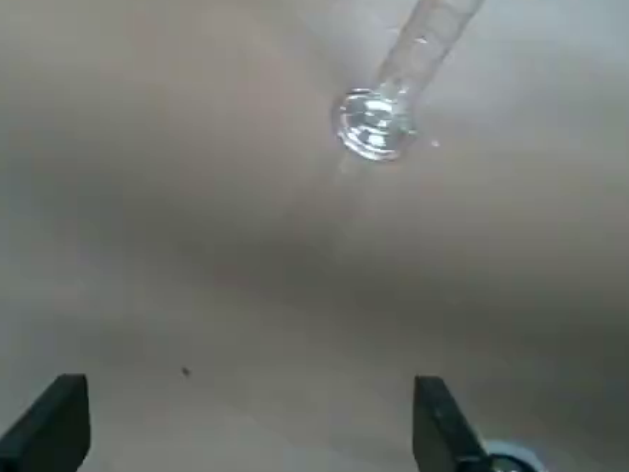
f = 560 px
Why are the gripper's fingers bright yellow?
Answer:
They aren't yellow; the gripper's fingers are black.
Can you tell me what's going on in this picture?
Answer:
A gripper's two dark fingers are open at the bottom of the view, and a clear, shiny object with a long stem and a rounded end lies farther up on a plain pale surface.
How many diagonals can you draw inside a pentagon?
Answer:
A pentagon has five diagonals.
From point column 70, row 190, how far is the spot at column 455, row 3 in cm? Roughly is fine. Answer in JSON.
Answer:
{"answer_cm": 24}
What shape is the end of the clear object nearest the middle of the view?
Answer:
Rounded, like a bulb
